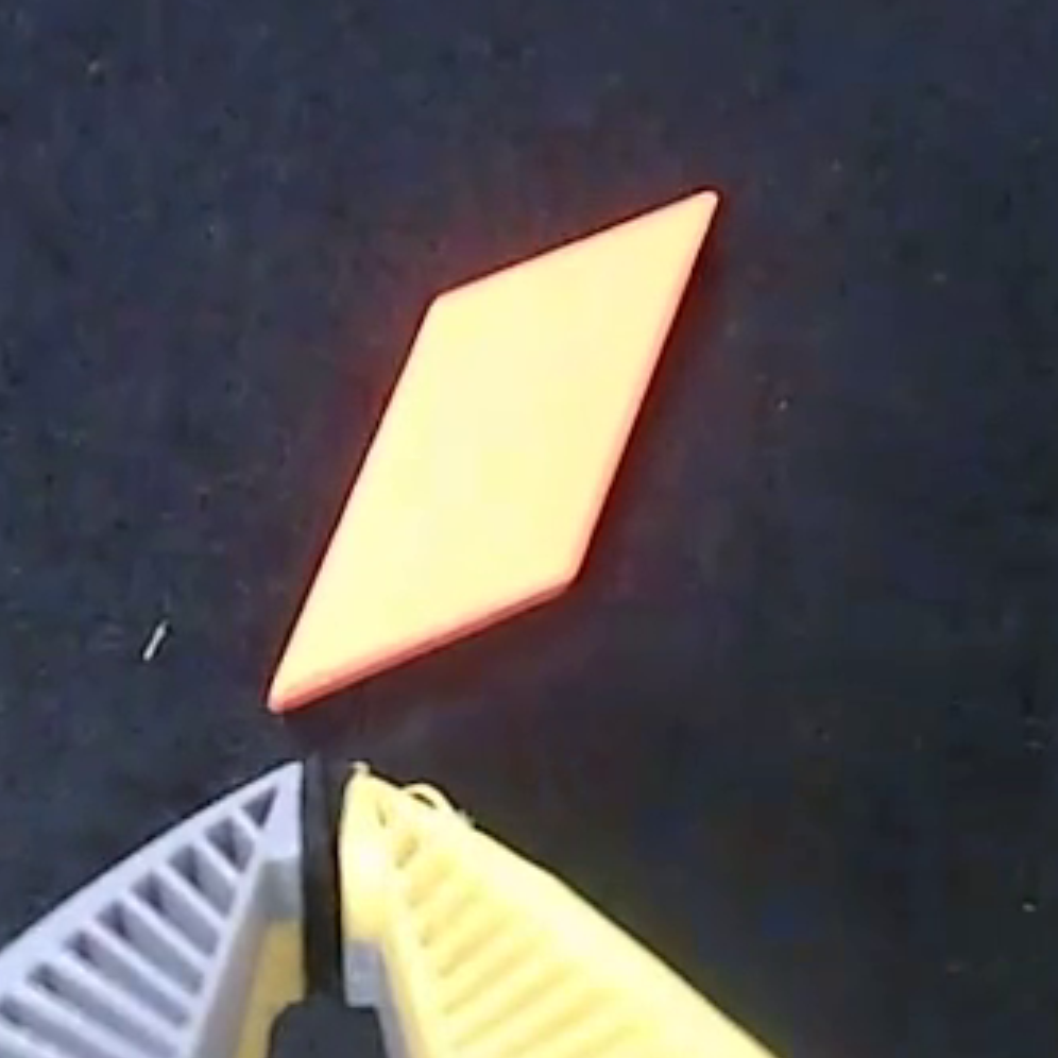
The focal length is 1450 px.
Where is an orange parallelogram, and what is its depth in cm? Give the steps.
Position in the image: (501, 447)
Edge pixels: (387, 407), (608, 499)
Span in the image = √((608 − 387)² + (499 − 407)²) = 239 px
Physical span ≈ 2.7 cm
Distance = focal length × physical span / span in the image = 1450 × 2.7 / 239 = 16.4 cm
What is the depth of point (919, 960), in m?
0.155
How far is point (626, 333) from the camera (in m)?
0.168
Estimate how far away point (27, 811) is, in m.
0.155
